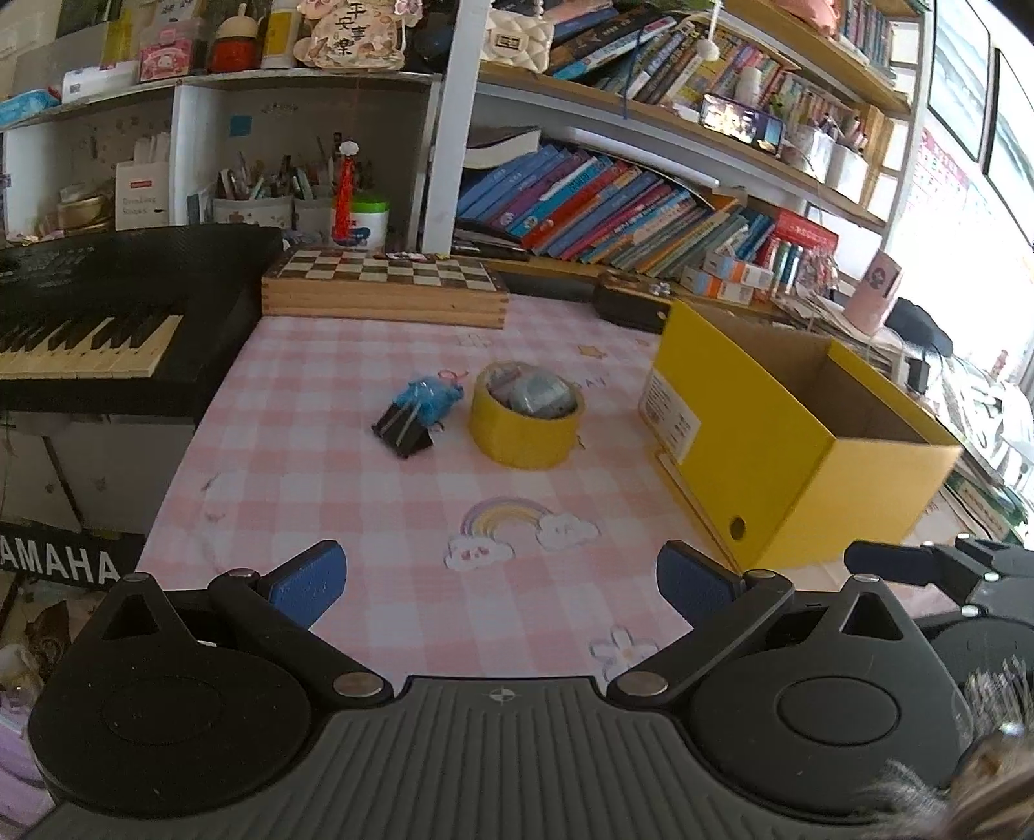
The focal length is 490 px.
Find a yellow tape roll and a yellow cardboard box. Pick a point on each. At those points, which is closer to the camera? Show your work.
Yellow tape roll: pixel (511, 439), depth ~ 34.0 cm
Yellow cardboard box: pixel (799, 450), depth ~ 25.3 cm
Compare the depths: 25.3 < 34.0
Closer to the camera: yellow cardboard box
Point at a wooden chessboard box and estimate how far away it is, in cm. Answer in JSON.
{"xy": [314, 281], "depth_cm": 48.6}
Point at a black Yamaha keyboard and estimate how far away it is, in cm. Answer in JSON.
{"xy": [130, 322], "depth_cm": 39.6}
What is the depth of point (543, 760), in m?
0.05
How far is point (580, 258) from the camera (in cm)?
76.7
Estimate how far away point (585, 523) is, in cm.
31.2
